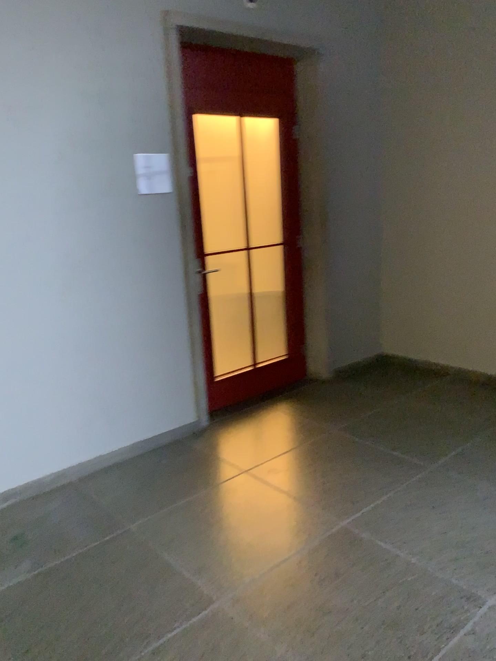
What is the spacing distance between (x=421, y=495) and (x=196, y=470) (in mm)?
1180

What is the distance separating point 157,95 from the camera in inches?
120

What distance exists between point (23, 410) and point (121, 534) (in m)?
0.83

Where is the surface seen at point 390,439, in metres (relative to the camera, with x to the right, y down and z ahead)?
(0.85, 0.69, 3.24)

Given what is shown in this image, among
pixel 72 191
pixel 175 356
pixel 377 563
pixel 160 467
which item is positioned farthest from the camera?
pixel 175 356

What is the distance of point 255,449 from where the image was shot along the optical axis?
10.6 feet

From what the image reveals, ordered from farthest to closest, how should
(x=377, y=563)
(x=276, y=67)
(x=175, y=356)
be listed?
(x=276, y=67)
(x=175, y=356)
(x=377, y=563)

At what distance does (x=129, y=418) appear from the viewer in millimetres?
3207

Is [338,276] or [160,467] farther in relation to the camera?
[338,276]

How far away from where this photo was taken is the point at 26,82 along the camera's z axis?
2586 millimetres

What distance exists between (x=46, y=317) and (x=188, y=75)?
1.72 m

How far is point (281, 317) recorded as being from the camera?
4.22 meters

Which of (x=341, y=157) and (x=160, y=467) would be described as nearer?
(x=160, y=467)

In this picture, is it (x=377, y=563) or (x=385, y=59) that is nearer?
(x=377, y=563)

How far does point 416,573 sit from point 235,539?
750 millimetres

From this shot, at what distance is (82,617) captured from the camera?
1.97 meters

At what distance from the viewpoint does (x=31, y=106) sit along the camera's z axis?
2.62 metres

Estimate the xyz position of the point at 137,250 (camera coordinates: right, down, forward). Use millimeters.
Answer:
(-625, -413, 3098)

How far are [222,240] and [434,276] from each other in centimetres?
169

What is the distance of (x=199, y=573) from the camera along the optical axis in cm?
216

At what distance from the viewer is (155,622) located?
1921mm

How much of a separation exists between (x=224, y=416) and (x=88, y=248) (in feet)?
4.95

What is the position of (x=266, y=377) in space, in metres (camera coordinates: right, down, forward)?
(0.15, 0.41, 4.15)
